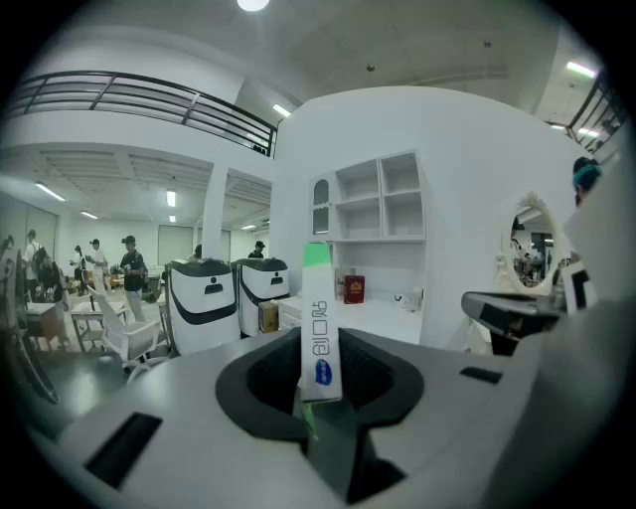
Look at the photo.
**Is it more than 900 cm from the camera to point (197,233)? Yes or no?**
no

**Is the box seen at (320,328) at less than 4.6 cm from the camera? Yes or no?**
no

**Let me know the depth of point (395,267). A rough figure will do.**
About 116 cm from the camera.

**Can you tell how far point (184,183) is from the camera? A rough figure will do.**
About 246 cm.

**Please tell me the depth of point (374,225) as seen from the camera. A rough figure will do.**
Maybe 127 cm.

